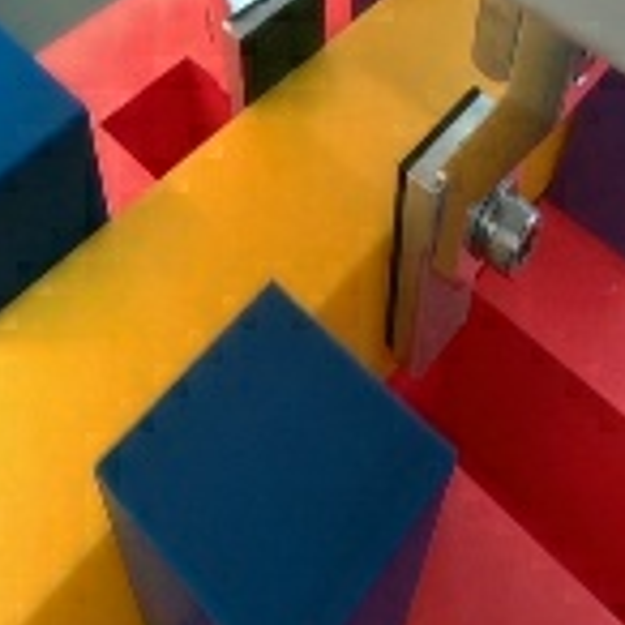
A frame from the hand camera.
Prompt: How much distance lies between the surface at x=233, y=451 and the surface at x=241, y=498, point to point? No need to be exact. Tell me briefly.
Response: roughly 5 mm

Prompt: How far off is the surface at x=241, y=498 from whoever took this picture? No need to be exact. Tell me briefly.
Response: About 72 mm from the camera.

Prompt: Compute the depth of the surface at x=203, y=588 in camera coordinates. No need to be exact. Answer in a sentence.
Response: Its depth is about 67 mm.

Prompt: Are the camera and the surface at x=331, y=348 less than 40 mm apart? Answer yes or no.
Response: no

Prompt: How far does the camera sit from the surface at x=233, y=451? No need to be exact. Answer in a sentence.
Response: The camera is 75 mm from the surface at x=233, y=451.

